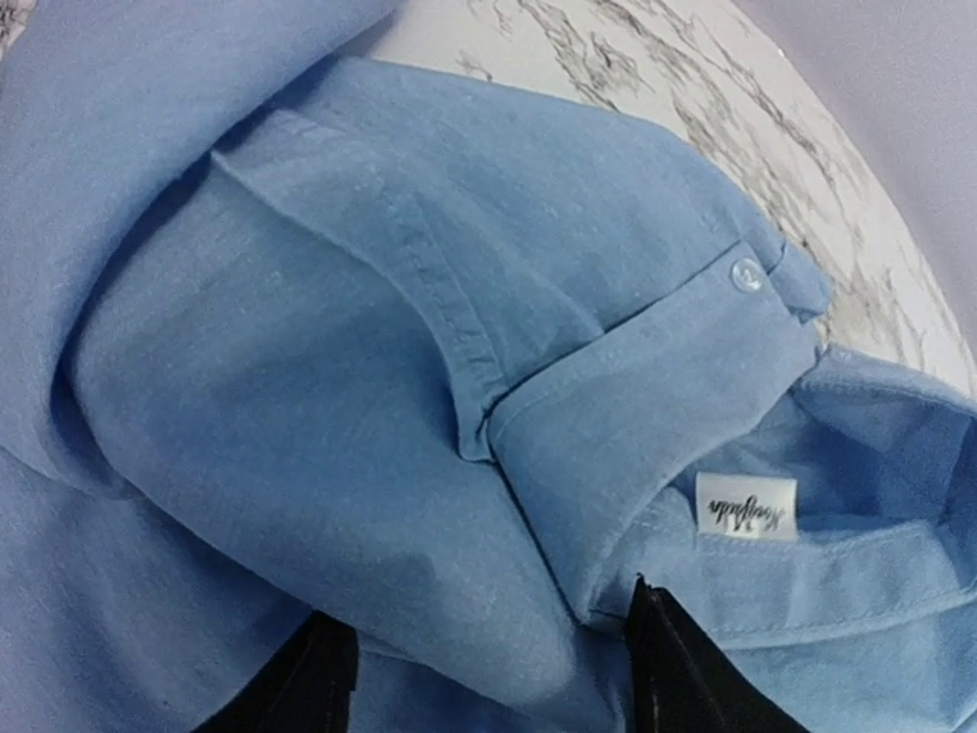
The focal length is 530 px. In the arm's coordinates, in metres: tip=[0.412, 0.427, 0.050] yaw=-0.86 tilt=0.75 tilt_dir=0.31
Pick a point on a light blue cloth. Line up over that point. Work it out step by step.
Light blue cloth: pixel (399, 358)
Going straight down, the gripper lands at: (481, 629)
Offset right in the image ~ -0.013 m
Offset up in the image ~ 0.057 m
Image right, in the arm's axes = (cos(yaw), sin(yaw)) = (cos(-0.86), sin(-0.86)) = (0.652, -0.758)
Image up, in the arm's axes = (-sin(yaw), cos(yaw)) = (0.758, 0.652)
Move = offset right * image right + offset up * image up = -0.013 * (0.652, -0.758) + 0.057 * (0.758, 0.652) = (0.035, 0.047) m
Target = tip + move = (0.412, 0.427) + (0.035, 0.047) = (0.447, 0.474) m
Length of the move = sqrt(0.035**2 + 0.047**2) = 0.059 m
Lined up to begin with (within 0.02 m)? 0.059 >= 0.02, so no
